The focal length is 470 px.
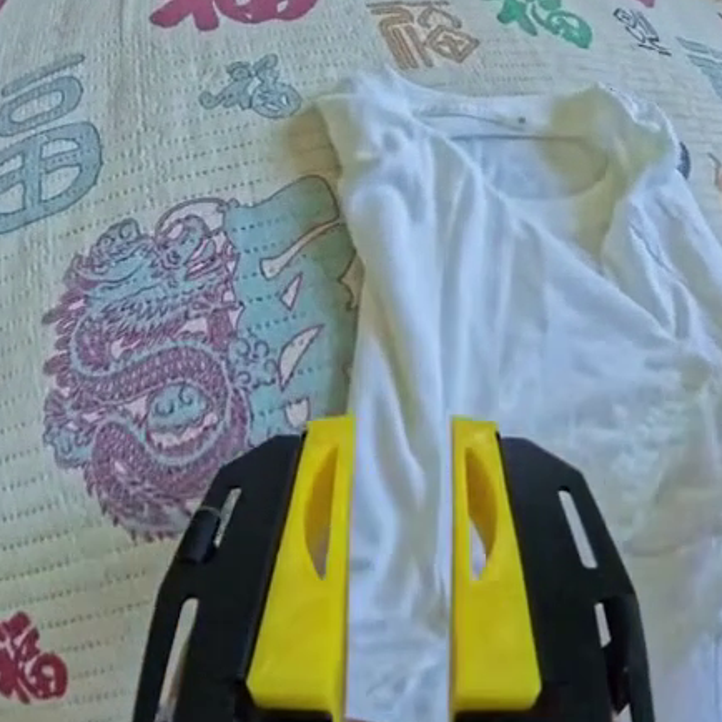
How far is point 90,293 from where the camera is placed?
9.28 inches

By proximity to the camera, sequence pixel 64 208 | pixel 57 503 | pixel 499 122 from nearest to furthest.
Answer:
pixel 57 503 < pixel 64 208 < pixel 499 122

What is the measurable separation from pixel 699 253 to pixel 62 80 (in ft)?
1.639

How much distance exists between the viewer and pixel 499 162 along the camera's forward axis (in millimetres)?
300

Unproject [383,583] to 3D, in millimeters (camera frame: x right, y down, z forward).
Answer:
(10, 110, 217)

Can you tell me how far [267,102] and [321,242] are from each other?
0.115 metres

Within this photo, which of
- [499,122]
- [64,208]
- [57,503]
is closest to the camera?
[57,503]

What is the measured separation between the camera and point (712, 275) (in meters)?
0.307

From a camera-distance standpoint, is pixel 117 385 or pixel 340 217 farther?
pixel 340 217

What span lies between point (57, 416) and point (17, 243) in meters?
0.112

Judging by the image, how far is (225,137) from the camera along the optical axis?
276 mm

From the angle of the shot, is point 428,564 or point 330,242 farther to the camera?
point 330,242

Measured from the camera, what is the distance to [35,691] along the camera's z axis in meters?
0.170

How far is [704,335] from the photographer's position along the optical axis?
29.1cm

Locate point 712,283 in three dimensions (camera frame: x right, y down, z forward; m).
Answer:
(0.275, -0.069, 0.304)

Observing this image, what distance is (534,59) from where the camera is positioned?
33.8 centimetres

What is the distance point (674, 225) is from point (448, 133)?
192 millimetres

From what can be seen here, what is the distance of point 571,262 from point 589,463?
0.130m

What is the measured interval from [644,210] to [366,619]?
33.8cm

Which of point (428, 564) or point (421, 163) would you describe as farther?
point (421, 163)

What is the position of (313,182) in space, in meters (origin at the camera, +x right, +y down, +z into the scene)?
(-0.030, -0.109, 0.275)

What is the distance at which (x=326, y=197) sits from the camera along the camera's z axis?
0.274 metres

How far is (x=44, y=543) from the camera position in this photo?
0.194 metres
